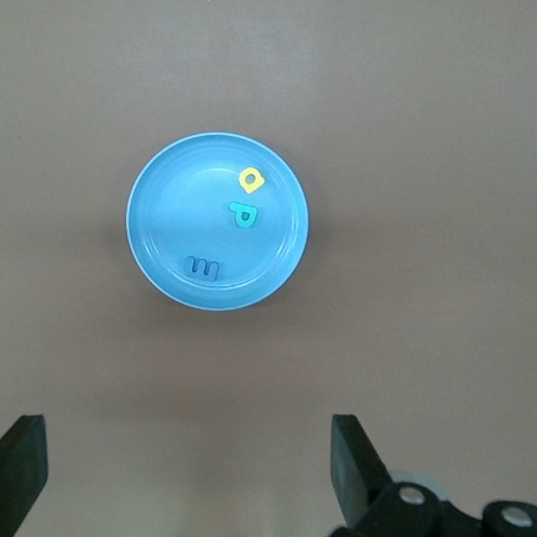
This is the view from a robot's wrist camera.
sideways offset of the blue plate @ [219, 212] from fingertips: Right: 0.7cm.
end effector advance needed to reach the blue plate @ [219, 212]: 38.3cm.
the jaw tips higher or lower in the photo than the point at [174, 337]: Lower.
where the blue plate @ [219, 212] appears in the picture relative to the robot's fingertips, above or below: Above.
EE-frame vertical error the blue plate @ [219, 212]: Up: 6.2cm.
